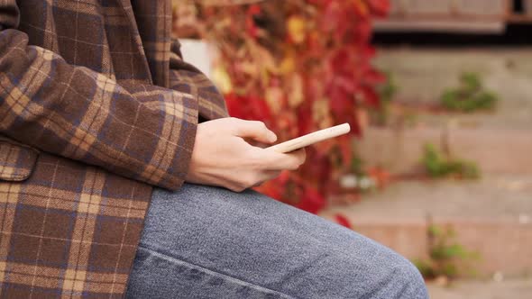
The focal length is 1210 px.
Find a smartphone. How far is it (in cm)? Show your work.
Position in the image: (311, 139)
Endpoints: (267, 149), (350, 126)
Size in the image = √((350 - 267)² + (149 - 126)²) = 86 px
Actual size ≈ 10.5 cm
Distance from the camera = focal length × actual size / size in the image = 1210 × 10.5 / 86 = 147.7 cm
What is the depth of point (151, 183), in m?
1.434
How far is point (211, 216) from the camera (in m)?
1.434
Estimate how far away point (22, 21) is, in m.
1.443
